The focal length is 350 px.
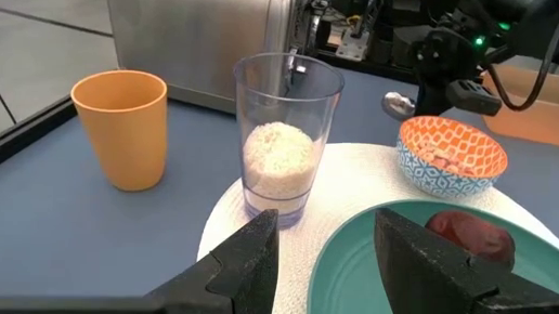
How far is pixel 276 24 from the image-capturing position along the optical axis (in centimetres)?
39.8

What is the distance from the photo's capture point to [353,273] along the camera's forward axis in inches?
11.52

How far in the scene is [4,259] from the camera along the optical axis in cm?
29.4

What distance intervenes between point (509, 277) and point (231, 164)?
371mm

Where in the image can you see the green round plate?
(377, 284)

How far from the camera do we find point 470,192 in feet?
1.187

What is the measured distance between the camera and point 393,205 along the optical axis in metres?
0.337

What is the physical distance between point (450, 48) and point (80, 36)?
3.366 m

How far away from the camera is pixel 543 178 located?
0.458 meters

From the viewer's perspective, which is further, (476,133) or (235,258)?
(476,133)

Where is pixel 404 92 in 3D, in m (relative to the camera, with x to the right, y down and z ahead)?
(0.227, -0.116, 0.629)

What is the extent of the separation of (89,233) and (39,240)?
3.9 centimetres

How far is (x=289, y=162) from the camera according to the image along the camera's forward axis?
0.283 meters

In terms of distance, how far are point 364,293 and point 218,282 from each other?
249 millimetres

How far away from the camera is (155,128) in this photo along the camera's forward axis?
33.7 centimetres

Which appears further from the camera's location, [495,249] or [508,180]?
[508,180]

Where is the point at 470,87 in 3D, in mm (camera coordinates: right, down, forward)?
(214, -78, 384)

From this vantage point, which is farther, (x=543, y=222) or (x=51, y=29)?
(x=51, y=29)
